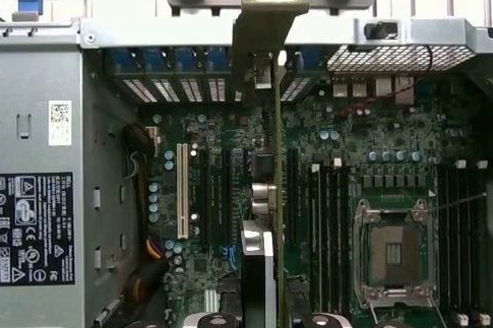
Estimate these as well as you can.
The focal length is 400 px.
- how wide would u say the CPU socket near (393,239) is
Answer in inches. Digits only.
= 3.0
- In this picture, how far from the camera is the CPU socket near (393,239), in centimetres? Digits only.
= 37.4
